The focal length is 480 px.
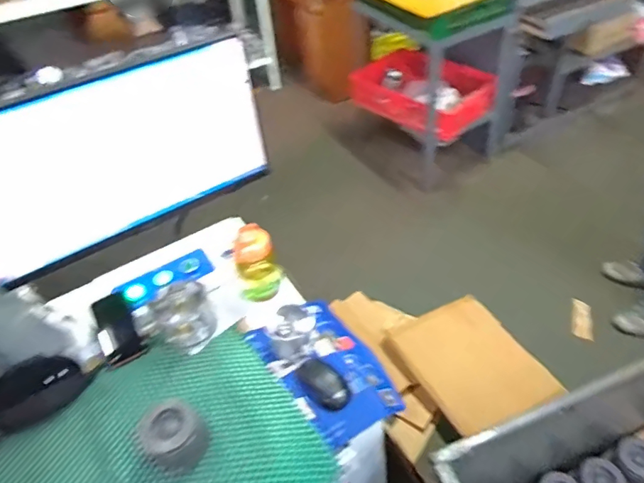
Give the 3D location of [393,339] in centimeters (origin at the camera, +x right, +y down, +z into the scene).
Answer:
(27.8, 37.6, 182.2)

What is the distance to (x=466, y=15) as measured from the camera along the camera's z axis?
6.418 feet

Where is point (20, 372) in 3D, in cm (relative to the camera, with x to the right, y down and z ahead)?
(-54.4, 23.7, 89.7)

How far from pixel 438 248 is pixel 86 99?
1917 mm

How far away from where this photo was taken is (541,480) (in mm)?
1049

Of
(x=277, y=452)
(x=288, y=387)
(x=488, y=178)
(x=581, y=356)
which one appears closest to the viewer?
(x=277, y=452)

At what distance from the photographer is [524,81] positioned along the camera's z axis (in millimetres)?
2436

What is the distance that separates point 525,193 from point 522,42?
0.696 metres

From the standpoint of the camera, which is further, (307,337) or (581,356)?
(581,356)

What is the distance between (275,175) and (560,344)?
1.559 metres

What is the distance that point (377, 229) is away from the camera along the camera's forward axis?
238.1 cm

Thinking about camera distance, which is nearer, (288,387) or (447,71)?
(288,387)

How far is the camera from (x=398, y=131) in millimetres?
2430

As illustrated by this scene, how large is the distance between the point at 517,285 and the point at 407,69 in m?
1.237

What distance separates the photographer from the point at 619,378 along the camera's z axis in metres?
0.862

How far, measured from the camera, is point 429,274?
235.3 centimetres

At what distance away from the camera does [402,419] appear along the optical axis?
1587 millimetres

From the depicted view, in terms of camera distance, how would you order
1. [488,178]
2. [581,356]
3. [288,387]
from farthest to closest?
[488,178], [581,356], [288,387]

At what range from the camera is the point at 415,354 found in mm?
1789

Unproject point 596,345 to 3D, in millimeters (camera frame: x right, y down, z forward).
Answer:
(1162, 441, 1949)

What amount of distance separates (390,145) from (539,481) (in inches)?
69.02

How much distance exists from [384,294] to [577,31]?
1.664 meters

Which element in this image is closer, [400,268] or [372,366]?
[372,366]
